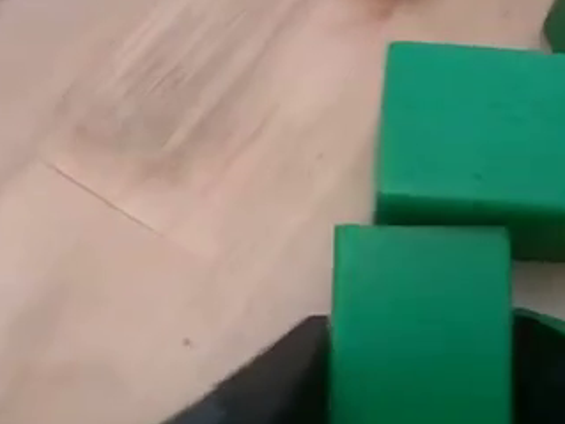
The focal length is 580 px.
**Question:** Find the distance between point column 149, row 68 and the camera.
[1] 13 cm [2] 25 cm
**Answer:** [1]

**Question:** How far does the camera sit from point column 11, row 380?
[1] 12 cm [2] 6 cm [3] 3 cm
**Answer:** [1]

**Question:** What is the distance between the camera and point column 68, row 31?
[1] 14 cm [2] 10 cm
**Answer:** [1]

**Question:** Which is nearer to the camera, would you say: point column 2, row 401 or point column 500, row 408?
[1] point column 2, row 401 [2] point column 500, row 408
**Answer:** [2]

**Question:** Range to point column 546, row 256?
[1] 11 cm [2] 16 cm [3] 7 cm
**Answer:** [1]

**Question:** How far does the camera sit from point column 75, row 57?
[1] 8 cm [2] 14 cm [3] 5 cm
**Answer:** [2]

